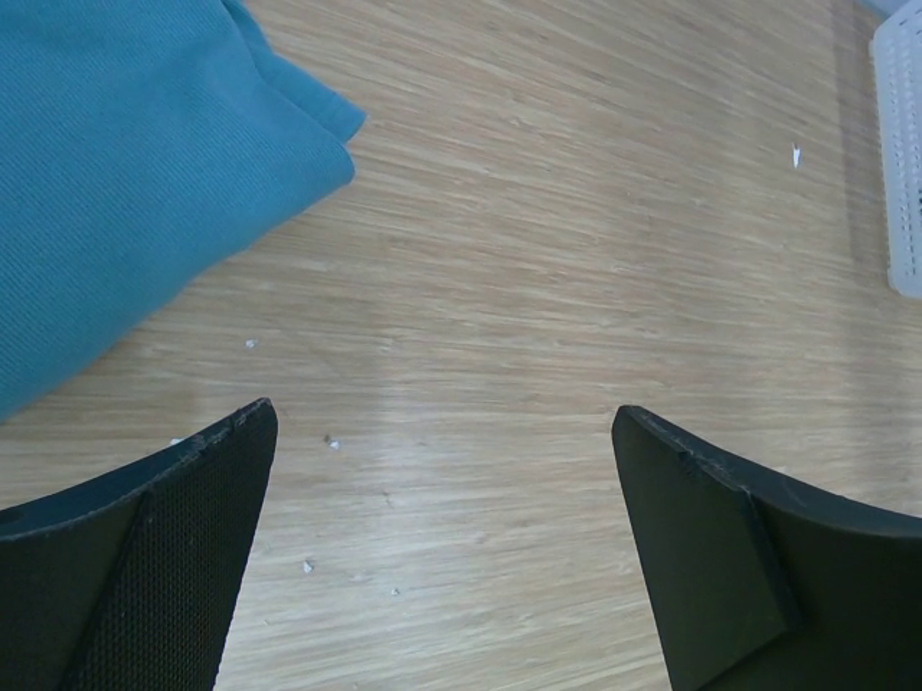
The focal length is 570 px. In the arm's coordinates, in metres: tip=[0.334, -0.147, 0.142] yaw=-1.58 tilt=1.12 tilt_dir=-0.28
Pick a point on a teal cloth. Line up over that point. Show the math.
Teal cloth: at (164, 140)
Going straight down, the gripper lands at: (317, 429)
Offset right in the image ≈ -0.072 m
Offset up in the image ≈ 0.098 m
Image right, in the arm's axes = (cos(yaw), sin(yaw)) = (cos(-1.58), sin(-1.58)) = (-0.009, -1.000)
Image up, in the arm's axes = (-sin(yaw), cos(yaw)) = (1.000, -0.009)
Move = offset right × image right + offset up × image up = -0.072 × (-0.009, -1.000) + 0.098 × (1.000, -0.009) = (0.099, 0.071) m
Goal = tip + move = (0.334, -0.147) + (0.099, 0.071) = (0.433, -0.076) m
Length of the move = √(0.099² + 0.071²) = 0.122 m
Lined up already (within 0.02 m)? 0.122 ≥ 0.02, so no
